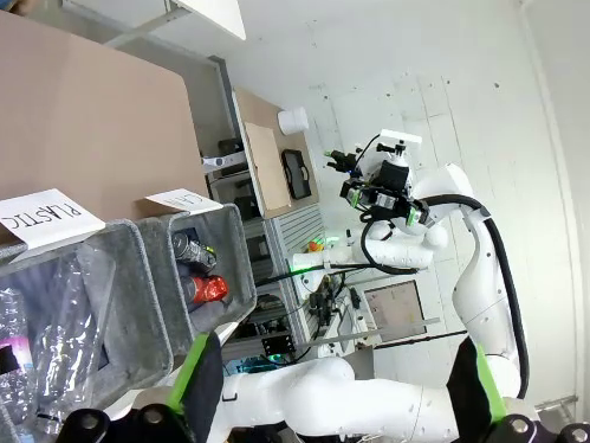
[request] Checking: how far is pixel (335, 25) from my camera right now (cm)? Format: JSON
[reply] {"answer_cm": 266.0}
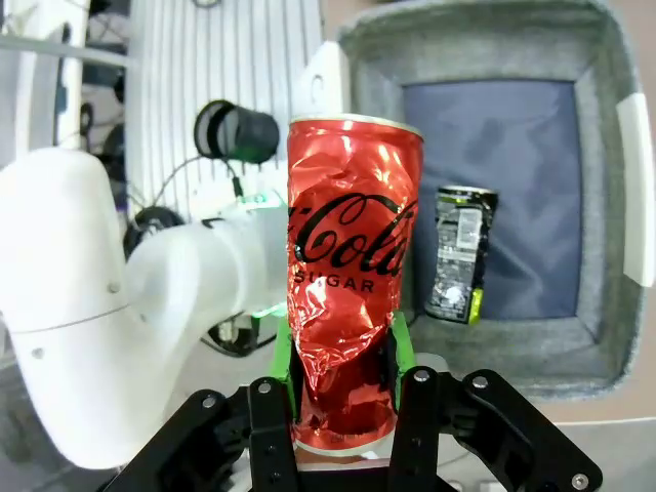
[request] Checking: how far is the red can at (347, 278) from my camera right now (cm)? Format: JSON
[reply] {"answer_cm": 12.5}
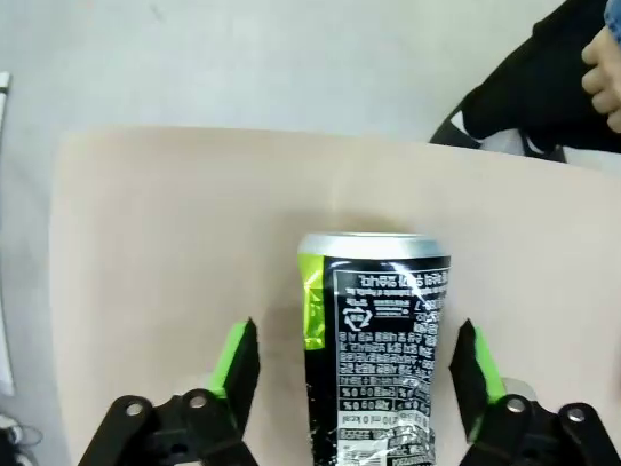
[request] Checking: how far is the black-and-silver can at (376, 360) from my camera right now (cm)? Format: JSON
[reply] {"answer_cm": 12.3}
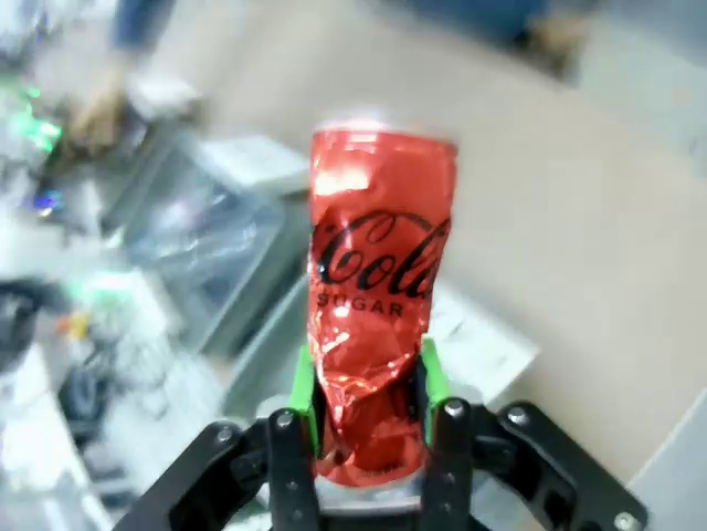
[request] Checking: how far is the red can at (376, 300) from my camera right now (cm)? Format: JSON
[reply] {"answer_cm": 12.3}
